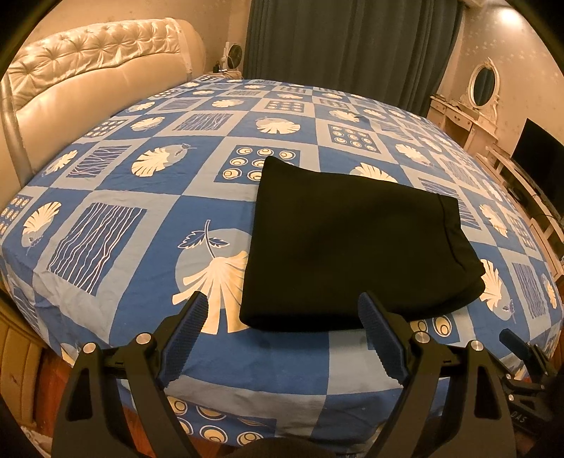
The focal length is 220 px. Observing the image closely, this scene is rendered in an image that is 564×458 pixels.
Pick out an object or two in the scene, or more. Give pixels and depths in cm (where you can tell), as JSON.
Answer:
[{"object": "bed", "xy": [140, 183], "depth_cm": 32.9}, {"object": "cream headboard", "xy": [88, 70]}]

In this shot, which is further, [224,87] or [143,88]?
[224,87]

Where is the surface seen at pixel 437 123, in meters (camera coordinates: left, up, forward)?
(-2.103, 1.511, 2.055)

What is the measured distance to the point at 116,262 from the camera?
0.701 ft

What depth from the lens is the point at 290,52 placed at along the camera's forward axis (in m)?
2.065

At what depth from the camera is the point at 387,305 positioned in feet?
0.552

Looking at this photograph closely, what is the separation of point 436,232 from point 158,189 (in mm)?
434

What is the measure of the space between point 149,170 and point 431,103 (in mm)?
3616

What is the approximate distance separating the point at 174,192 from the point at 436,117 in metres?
3.285

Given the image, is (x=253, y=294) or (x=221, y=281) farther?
(x=221, y=281)

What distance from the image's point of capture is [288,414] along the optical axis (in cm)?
14.3

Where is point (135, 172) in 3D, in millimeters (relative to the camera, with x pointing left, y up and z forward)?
(301, 127, 353)

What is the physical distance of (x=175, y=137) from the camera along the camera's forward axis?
474 mm

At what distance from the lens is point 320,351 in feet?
0.584

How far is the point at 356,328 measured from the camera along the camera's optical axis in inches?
7.47

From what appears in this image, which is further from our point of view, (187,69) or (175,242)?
(187,69)

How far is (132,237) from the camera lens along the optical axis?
0.245 metres

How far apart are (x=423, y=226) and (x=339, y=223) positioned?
0.403 ft
